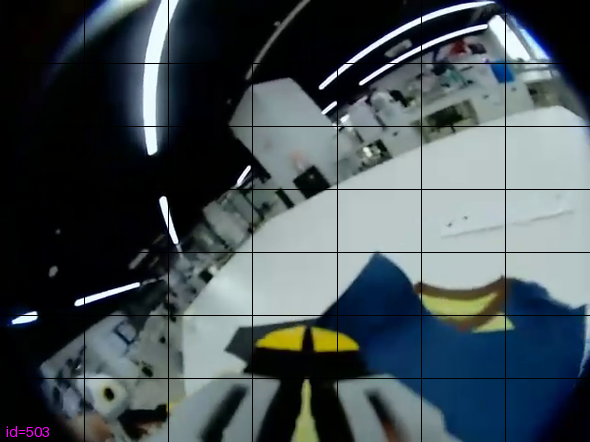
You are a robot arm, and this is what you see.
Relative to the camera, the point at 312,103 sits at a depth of 2.73 metres.
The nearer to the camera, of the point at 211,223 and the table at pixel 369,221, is the table at pixel 369,221.
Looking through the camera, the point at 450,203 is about 0.31 metres away.
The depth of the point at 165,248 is 4.61 metres.
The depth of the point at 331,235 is 0.60 metres.
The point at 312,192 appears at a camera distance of 2.65 metres.
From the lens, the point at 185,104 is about 2.03 metres away.
